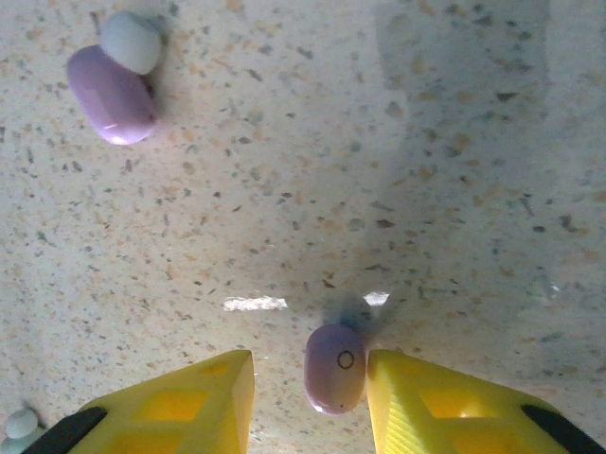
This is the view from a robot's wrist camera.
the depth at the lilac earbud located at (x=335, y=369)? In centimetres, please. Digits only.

9.0

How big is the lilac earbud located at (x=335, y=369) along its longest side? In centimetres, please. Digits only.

2.3

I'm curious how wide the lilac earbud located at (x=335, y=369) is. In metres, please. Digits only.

0.015

